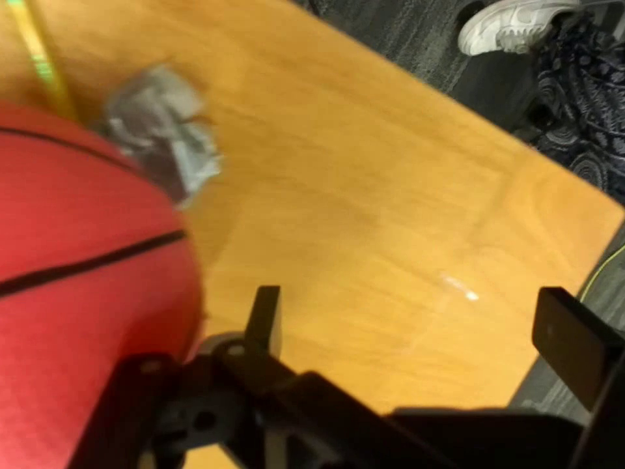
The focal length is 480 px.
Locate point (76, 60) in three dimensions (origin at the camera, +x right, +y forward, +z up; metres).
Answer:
(-0.086, 0.175, 0.063)

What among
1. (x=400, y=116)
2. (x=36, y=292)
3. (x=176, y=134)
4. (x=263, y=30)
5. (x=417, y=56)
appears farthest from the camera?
(x=417, y=56)

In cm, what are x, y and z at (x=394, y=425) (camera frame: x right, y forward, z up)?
(1.4, 8.3, -3.3)

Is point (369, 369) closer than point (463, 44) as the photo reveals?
Yes

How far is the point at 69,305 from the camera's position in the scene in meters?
0.102

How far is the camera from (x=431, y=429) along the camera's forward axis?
9.1 cm

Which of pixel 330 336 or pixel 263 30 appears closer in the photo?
pixel 263 30

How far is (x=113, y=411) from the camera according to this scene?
0.094 m

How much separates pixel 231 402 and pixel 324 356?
157 millimetres

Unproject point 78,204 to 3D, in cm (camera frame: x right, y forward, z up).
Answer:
(-5.2, 10.7, 0.7)

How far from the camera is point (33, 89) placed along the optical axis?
17.4 cm

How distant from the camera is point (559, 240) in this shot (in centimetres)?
29.5

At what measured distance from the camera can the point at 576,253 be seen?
0.304 metres

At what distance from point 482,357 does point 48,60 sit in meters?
0.284

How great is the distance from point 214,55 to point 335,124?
2.37 inches

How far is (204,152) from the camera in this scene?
0.585ft

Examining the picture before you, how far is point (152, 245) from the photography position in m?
0.117

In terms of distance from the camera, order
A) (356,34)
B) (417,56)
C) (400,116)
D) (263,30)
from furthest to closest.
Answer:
(417,56) > (356,34) > (400,116) > (263,30)

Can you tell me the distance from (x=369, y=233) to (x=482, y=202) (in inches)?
2.71

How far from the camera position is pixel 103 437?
8.7 cm

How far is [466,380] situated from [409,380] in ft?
0.151

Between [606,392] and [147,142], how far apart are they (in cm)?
15.4

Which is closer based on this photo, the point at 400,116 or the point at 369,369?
the point at 400,116
